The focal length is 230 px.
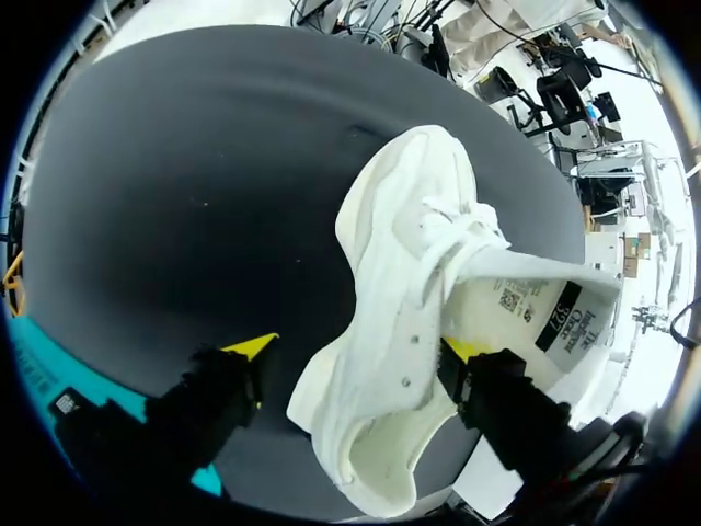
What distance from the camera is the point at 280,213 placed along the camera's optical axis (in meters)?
0.165

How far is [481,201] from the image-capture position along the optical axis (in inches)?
9.14

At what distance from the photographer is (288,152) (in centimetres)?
16.5

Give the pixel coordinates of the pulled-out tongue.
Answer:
(536, 290)

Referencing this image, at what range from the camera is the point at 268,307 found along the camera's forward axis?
0.164m

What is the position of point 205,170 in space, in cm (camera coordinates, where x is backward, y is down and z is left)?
(-14.4, -6.9, 11.8)

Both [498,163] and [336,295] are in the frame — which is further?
[498,163]

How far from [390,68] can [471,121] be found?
0.122 metres

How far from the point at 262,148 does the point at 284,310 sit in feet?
0.424

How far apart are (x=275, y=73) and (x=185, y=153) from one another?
110 mm

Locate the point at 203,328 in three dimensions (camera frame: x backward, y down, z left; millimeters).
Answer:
(-147, 55, 120)

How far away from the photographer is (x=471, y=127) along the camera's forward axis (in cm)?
23.1

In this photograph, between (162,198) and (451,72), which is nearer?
(162,198)

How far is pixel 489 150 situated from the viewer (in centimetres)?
24.1

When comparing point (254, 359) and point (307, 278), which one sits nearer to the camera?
point (254, 359)

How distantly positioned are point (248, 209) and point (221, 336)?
0.101 m

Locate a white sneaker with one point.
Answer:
[401,329]

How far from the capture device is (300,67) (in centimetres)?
16.3

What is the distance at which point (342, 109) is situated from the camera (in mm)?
178
